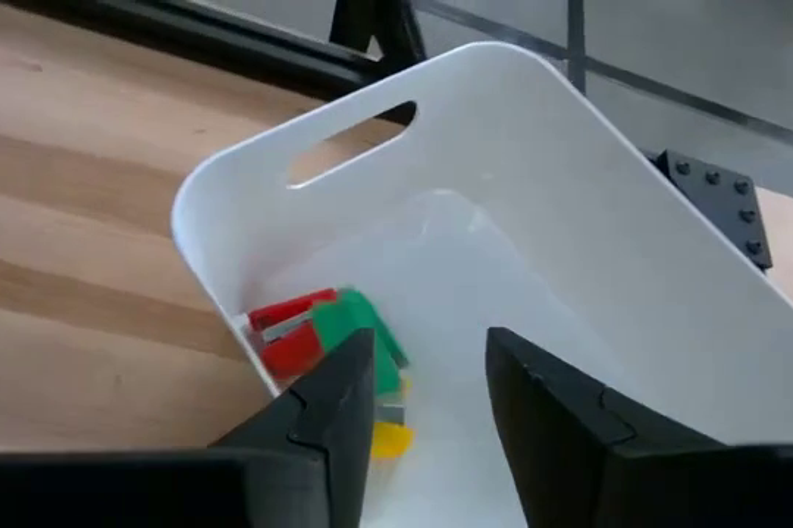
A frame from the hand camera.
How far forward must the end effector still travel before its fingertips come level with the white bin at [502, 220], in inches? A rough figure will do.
5 inches.

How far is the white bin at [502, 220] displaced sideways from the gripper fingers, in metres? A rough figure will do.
0.04 metres to the right.

